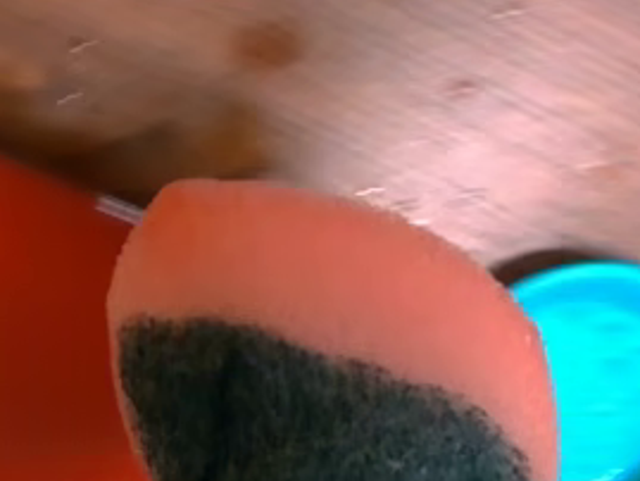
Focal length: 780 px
In the depth comparison of pixel (82,403) and pixel (270,453), the closer one is pixel (270,453).
The z-distance from the camera to pixel (350,63) is 235 millimetres.
Measured point to point, pixel (405,208) and pixel (82,403) are 119 millimetres apart.
Pixel (453,141) has a depth from the camera of 241 millimetres.
Looking through the camera, pixel (153,127) is about 234 millimetres away.
The camera is separated from pixel (93,165) by 234 millimetres.
